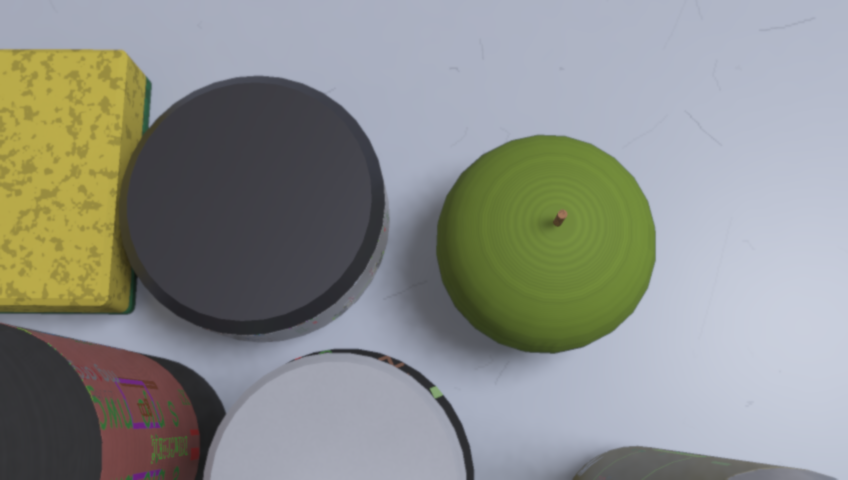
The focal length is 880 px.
**Could you figure out which of the surface at x=411, y=403 and the can at x=255, y=209 is farther away?
[A] the can at x=255, y=209
[B] the surface at x=411, y=403**
A

**Can you tell how far the surface at x=167, y=283 is from the camera?
[A] 164 mm
[B] 270 mm
[C] 445 mm
[D] 731 mm**
B

**What distance is the surface at x=87, y=220 from the camera at?
[A] 1520 mm
[B] 281 mm
[C] 866 mm
[D] 494 mm**
B

**Let me know the depth of the surface at x=483, y=251.
[A] 31 mm
[B] 249 mm
[C] 125 mm
[D] 63 mm**
B

